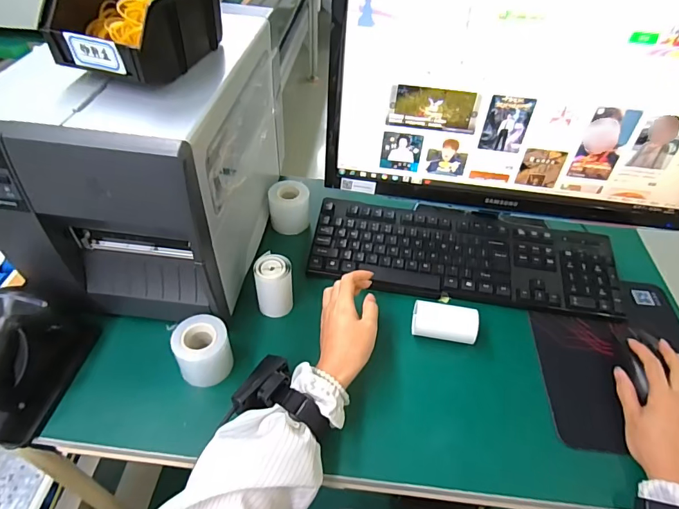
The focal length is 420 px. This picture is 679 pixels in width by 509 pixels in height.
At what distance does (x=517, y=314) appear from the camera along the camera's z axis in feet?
1.891

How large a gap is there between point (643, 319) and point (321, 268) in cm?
45.6

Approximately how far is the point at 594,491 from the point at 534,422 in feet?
0.266

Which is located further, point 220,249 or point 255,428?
point 220,249

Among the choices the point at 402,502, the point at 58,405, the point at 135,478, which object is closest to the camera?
the point at 58,405

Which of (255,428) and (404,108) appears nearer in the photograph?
(255,428)

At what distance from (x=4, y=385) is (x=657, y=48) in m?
0.768

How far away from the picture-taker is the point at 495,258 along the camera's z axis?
2.003 feet

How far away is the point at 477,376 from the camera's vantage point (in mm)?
521

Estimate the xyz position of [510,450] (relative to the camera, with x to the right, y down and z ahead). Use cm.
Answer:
(18.6, 21.3, 46.0)

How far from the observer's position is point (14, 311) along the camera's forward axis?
44.6cm

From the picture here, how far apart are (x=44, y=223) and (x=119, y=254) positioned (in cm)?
8.1

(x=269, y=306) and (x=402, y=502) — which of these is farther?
(x=402, y=502)

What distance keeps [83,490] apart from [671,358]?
2.751ft

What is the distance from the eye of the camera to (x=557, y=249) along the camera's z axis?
24.40 inches

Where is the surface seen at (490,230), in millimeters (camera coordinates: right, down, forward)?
(228, -36, 637)

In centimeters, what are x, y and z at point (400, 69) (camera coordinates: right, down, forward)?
(7.4, -22.4, 51.3)

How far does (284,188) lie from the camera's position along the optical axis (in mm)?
659

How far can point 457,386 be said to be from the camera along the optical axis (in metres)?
0.512

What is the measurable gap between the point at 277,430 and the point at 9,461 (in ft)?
2.092

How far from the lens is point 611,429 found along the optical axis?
474 mm

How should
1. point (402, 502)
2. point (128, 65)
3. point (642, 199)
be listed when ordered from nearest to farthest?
point (128, 65)
point (642, 199)
point (402, 502)

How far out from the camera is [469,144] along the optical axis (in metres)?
0.562
